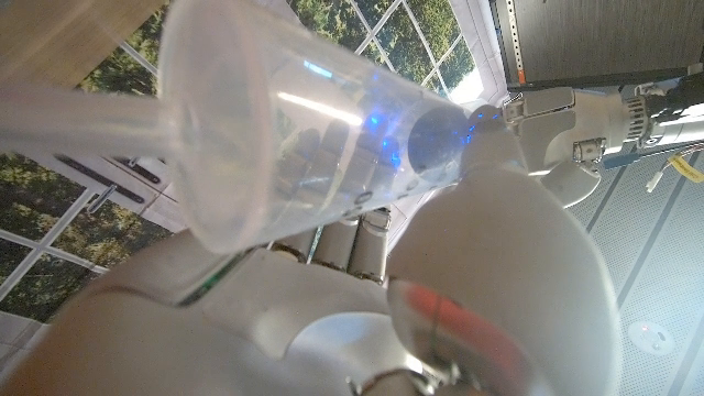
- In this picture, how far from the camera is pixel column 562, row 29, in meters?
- 1.518 meters
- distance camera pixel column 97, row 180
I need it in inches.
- 16.6 inches
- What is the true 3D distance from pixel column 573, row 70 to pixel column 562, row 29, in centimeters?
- 27.0 centimeters
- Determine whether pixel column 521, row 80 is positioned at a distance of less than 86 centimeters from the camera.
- nope
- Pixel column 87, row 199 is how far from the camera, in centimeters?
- 42.2 centimeters
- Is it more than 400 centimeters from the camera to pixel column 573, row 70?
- nope
